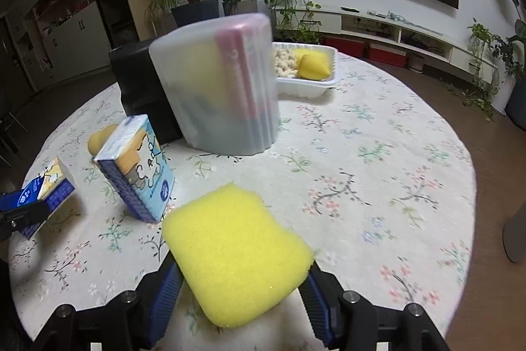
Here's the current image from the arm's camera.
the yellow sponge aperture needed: 1.9 inches
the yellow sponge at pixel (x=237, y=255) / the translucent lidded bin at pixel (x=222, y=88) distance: 5.5 inches
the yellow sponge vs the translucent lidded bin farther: The translucent lidded bin
